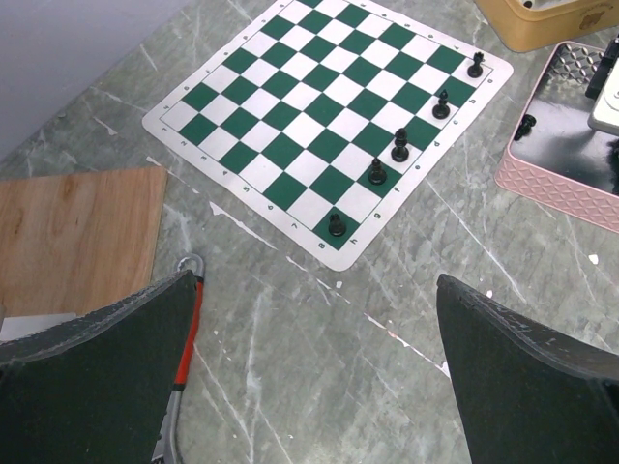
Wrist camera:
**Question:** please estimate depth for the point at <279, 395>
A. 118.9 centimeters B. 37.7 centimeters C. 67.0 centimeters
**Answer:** B.

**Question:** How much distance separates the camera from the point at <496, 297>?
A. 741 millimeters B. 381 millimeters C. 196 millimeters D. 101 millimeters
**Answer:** B.

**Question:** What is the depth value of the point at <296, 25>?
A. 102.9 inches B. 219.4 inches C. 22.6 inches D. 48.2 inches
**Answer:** C.

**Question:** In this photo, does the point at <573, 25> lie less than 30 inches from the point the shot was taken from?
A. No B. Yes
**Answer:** B.

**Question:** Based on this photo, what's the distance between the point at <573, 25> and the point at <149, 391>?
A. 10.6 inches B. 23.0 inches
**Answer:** B.

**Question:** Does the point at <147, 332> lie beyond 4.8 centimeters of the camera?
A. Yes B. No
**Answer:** A.

